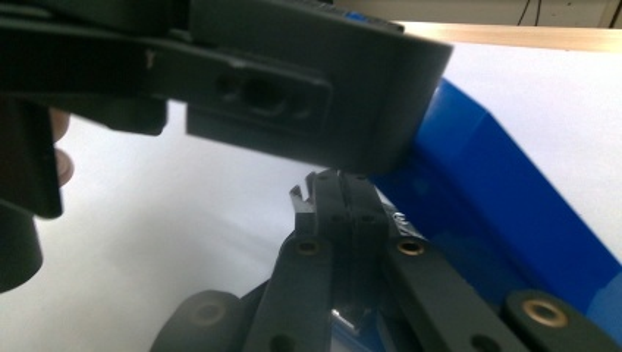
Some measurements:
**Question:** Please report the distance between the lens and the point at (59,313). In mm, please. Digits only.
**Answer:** 151

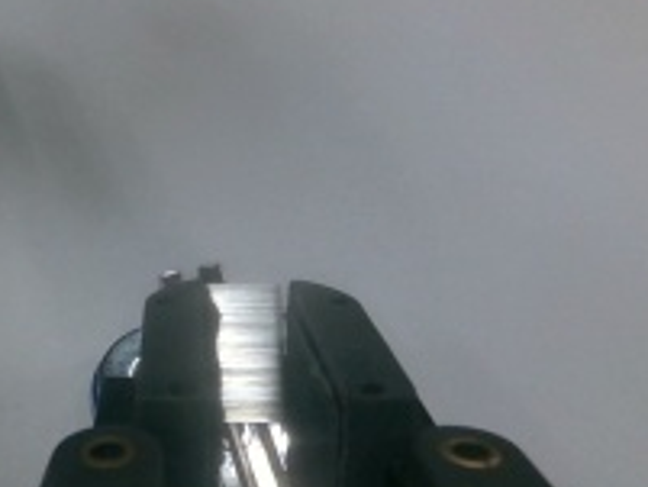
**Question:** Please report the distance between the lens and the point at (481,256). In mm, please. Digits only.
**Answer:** 221

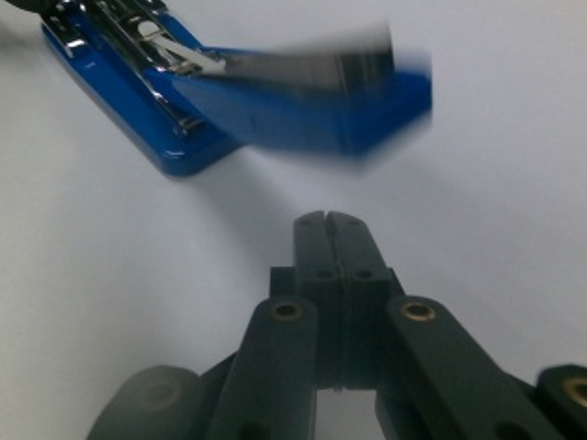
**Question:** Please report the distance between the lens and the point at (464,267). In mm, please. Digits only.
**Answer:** 141

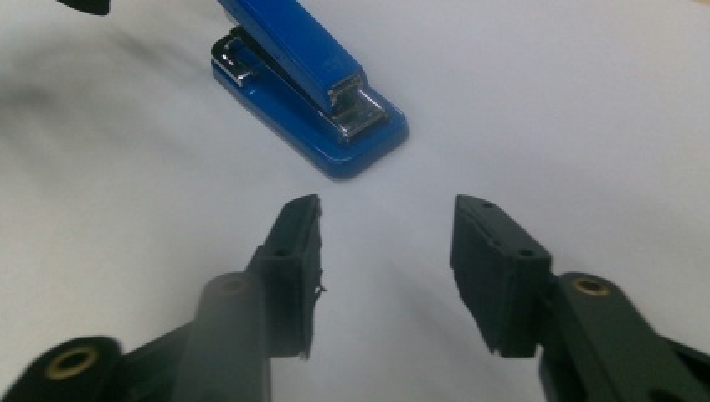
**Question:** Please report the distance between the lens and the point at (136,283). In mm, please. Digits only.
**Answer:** 150

